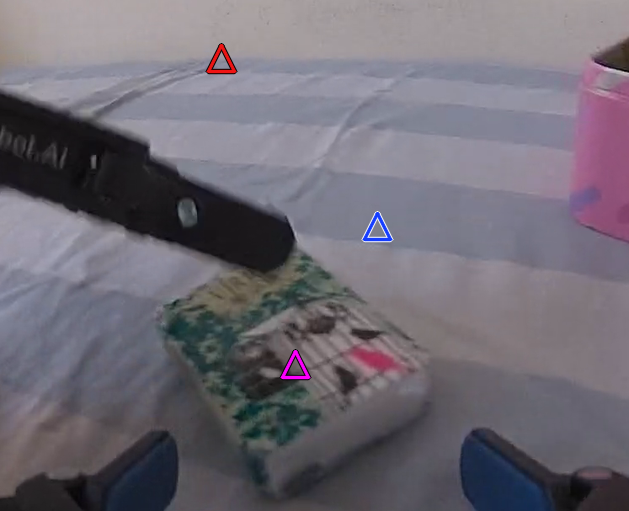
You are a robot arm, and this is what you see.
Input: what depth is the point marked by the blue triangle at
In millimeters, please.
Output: About 275 millimetres.
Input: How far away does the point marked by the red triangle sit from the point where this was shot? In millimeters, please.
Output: About 592 millimetres.
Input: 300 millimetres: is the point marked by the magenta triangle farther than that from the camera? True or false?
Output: False.
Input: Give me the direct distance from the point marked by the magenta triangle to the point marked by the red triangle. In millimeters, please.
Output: About 487 millimetres.
